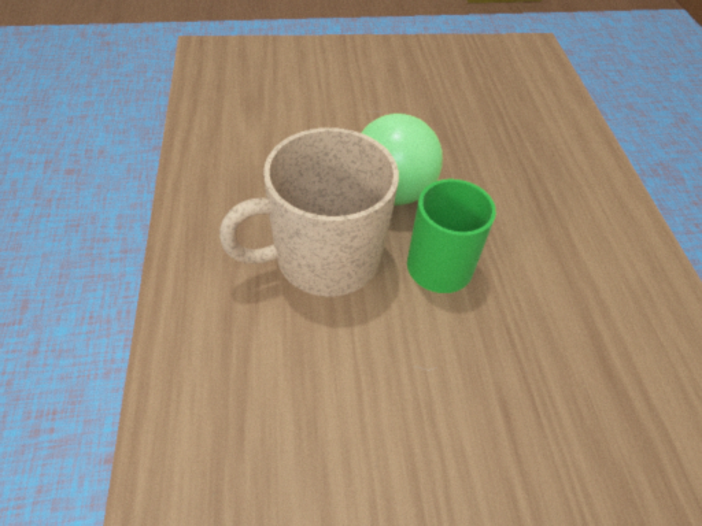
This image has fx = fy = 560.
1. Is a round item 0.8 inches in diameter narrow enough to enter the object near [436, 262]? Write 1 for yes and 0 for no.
1
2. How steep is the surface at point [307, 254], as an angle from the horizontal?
about 87°
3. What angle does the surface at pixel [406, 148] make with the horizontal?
about 35°
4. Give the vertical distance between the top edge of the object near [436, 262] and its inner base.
about 2.1 inches
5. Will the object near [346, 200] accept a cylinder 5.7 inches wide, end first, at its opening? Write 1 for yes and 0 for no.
0
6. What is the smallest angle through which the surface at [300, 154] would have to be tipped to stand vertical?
about 1°
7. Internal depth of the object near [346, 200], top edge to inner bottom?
about 3.0 inches
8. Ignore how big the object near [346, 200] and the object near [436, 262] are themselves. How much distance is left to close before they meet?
about 0.6 inches
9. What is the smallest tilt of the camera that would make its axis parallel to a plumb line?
about 38°
